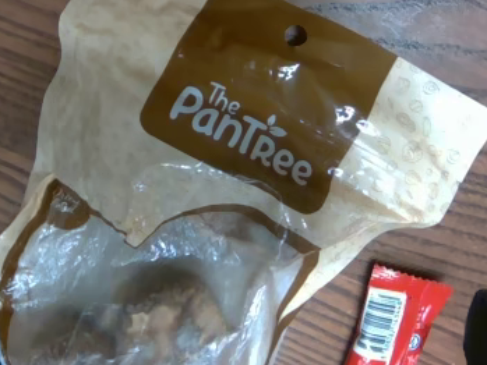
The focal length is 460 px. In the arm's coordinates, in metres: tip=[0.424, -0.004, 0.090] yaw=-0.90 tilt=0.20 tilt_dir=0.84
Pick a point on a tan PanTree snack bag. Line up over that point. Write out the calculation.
Tan PanTree snack bag: pixel (251, 141)
Where the gripper would land: (227, 201)
Error right in the picture: about 0.009 m
Error up in the picture: about 0.022 m
Picture right, in the arm's axes = (cos(yaw), sin(yaw)) = (cos(-0.90), sin(-0.90)) = (0.622, -0.783)
Picture up, in the arm's axes = (-sin(yaw), cos(yaw)) = (0.783, 0.622)
Move = error right * picture right + error up * picture up = 0.009 * (0.622, -0.783) + 0.022 * (0.783, 0.622) = (0.023, 0.007) m
Target = tip + move = (0.424, -0.004) + (0.023, 0.007) = (0.447, 0.003) m
Length of the move = sqrt(0.023^2 + 0.007^2) = 0.024 m
Already lined up (within 0.02 m)? 0.024 >= 0.02, so no
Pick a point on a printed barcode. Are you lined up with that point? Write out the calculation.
Printed barcode: pixel (384, 305)
Where the gripper would land: (227, 201)
Error right in the picture: about 0.066 m
Error up in the picture: about -0.052 m
Picture right, in the arm's axes = (cos(yaw), sin(yaw)) = (cos(-0.90), sin(-0.90)) = (0.622, -0.783)
Picture up, in the arm's axes = (-sin(yaw), cos(yaw)) = (0.783, 0.622)
Move = error right * picture right + error up * picture up = 0.066 * (0.622, -0.783) + (-0.052) * (0.783, 0.622) = (0.000, -0.084) m
Target = tip + move = (0.424, -0.004) + (0.000, -0.084) = (0.424, -0.088) m
Length of the move = sqrt(0.000^2 + (-0.084)^2) = 0.084 m
Lined up (within 0.02 m)? 0.084 >= 0.02, so no
